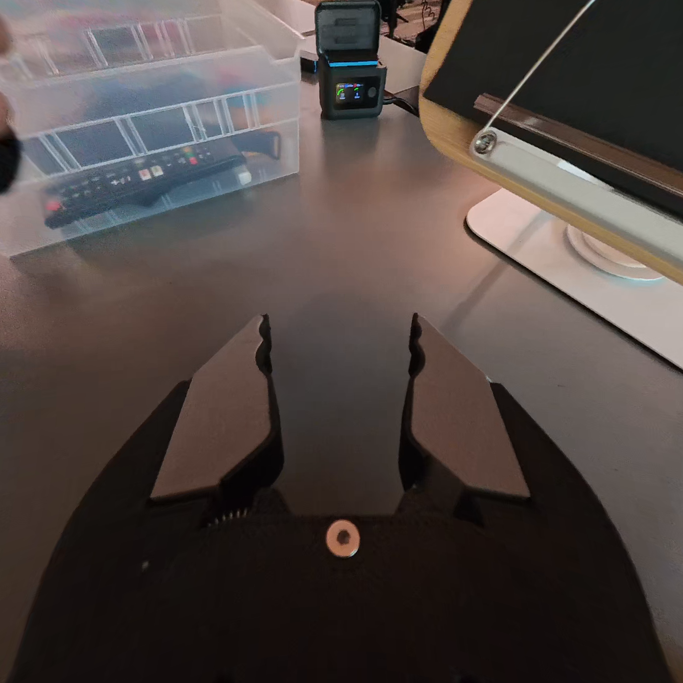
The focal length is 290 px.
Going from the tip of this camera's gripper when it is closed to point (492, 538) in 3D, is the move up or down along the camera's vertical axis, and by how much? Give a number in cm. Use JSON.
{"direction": "down", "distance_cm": 4.8}

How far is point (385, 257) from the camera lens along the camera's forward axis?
24.7 centimetres

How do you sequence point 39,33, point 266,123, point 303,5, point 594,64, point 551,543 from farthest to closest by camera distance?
point 303,5 > point 39,33 > point 266,123 > point 594,64 > point 551,543

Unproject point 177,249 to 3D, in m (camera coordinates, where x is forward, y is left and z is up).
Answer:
(0.246, 0.141, 0.079)

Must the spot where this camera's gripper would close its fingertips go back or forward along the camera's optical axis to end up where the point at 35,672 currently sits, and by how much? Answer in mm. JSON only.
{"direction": "back", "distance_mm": 114}

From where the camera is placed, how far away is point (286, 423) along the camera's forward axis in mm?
175

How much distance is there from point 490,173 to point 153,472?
0.220 m

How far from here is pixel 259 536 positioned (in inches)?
1.96

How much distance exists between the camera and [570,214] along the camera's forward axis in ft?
0.518

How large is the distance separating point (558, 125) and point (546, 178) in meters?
0.033

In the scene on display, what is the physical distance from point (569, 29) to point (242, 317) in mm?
245

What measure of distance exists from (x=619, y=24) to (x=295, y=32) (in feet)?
0.678

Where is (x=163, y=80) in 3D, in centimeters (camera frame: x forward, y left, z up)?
(19.4, 12.1, 17.7)

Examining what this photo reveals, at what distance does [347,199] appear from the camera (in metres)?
0.285

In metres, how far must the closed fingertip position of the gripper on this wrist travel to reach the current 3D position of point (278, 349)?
0.067

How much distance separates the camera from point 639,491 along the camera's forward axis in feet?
0.524

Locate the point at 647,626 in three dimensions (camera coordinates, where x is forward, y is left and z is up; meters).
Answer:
(0.044, -0.047, -0.044)

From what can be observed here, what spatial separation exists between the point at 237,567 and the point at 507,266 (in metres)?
0.272

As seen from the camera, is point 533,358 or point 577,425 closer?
point 577,425

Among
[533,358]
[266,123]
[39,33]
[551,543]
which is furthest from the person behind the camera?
[39,33]

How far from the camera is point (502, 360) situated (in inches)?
7.84

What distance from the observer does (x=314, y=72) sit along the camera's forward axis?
0.437 m

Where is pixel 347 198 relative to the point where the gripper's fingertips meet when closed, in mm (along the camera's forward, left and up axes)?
(134, -6, 129)

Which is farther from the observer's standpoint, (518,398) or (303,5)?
(303,5)

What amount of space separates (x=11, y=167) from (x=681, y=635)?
375 mm

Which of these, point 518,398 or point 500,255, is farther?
point 500,255

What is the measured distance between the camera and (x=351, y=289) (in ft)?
0.750
